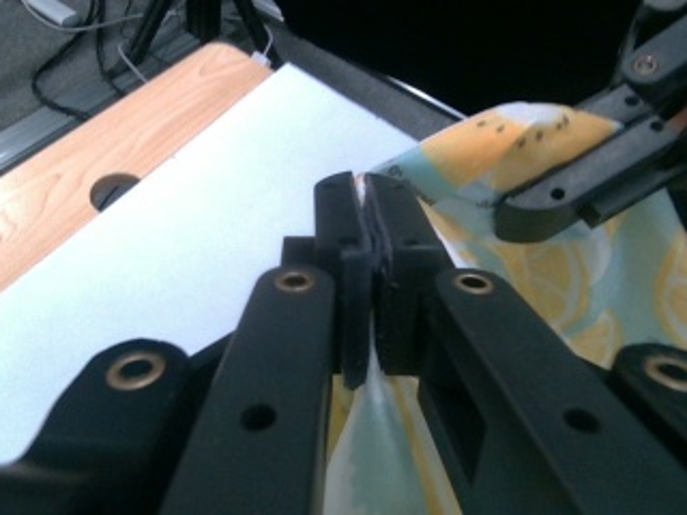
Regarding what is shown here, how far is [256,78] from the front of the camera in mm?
539

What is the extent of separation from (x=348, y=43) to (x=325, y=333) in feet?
4.86

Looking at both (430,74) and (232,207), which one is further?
(430,74)

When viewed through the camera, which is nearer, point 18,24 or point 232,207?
point 232,207

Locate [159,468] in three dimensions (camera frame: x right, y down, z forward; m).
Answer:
(-0.020, 0.023, 0.049)

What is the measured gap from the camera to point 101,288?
0.34 metres

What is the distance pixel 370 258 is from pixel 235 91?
0.49 m

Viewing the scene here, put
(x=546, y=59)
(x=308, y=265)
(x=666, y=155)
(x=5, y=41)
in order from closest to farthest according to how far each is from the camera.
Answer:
(x=308, y=265) → (x=666, y=155) → (x=546, y=59) → (x=5, y=41)

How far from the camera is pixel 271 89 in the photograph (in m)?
0.51

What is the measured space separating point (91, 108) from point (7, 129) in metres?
0.20

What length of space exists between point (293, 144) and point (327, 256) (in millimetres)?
403

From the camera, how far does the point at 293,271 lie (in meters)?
0.08

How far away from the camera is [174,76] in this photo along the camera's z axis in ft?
1.67

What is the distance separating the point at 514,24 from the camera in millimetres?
1107

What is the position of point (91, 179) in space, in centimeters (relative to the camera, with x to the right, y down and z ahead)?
(-22.8, -7.1, 40.8)

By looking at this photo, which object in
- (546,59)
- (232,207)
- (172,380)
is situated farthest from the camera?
(546,59)

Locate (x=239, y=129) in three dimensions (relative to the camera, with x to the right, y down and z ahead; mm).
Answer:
(-106, -130, 467)

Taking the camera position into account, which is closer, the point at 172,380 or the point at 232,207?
the point at 172,380

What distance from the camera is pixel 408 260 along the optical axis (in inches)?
3.31

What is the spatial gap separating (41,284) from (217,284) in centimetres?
12.5

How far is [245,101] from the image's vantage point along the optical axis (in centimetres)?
49.2

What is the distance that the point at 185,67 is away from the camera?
519 millimetres

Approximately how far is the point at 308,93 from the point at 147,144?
184 millimetres
